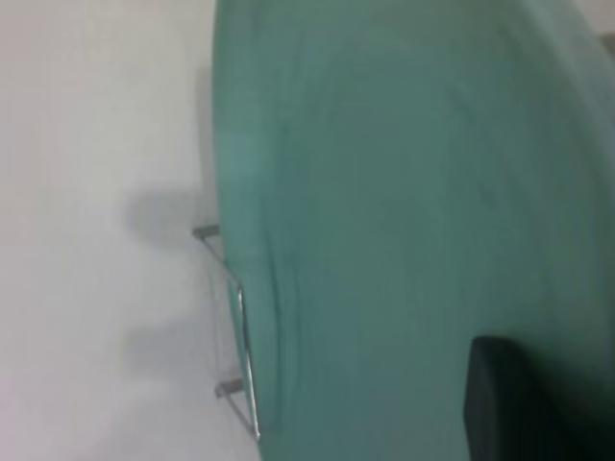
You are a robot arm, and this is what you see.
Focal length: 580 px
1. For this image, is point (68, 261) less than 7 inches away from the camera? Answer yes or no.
No.
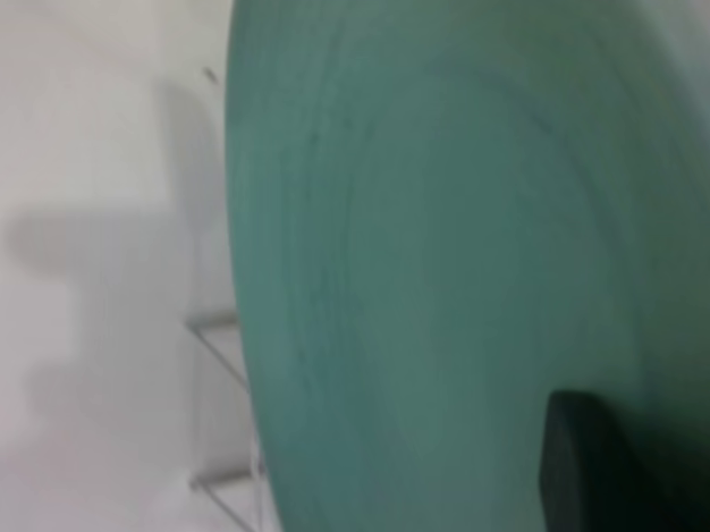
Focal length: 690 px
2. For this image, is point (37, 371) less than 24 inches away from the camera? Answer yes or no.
Yes.
